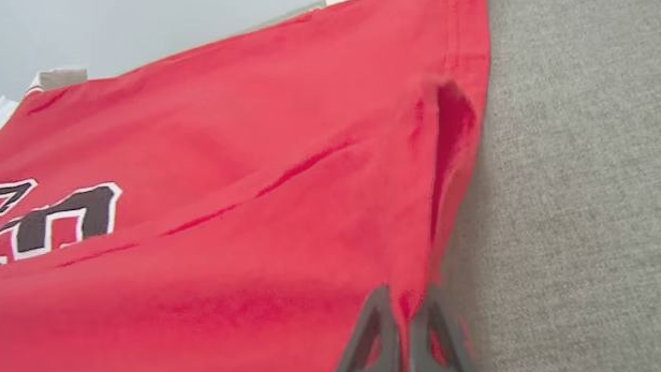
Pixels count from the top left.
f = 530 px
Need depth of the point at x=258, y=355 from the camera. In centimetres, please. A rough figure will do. Somewhere near 15 centimetres.
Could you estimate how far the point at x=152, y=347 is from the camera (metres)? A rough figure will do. Its depth is about 0.16 metres.
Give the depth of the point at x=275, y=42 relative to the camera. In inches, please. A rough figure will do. I'd estimate 12 inches.
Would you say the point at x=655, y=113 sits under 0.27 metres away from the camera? yep
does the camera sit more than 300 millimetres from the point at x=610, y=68 nope
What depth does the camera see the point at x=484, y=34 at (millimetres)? The point at x=484, y=34 sits about 233 millimetres away.
